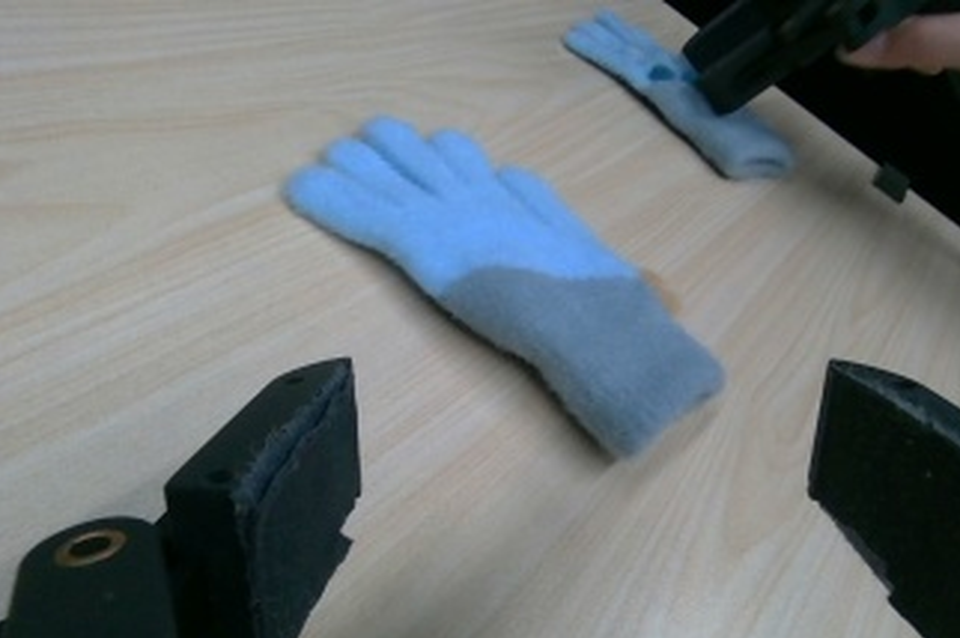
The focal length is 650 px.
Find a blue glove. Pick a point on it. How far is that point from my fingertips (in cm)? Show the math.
Where the fingertips would meet: at (586, 401), depth ≈ 11.4 cm
Blue glove: at (472, 225), depth ≈ 19.0 cm
Forward = object depth - fingertip depth = 19.0 - 11.4 = 7.6 cm
Right of the fingertips ≈ -2.7 cm
Down from the fingertips ≈ -4.6 cm
Total distance = √(forward² + right² + down²) = √(7.6² + (-2.7)² + (-4.6)²) = 9.3 cm
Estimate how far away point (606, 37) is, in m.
0.34
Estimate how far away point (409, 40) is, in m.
0.27
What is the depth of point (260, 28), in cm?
22.8
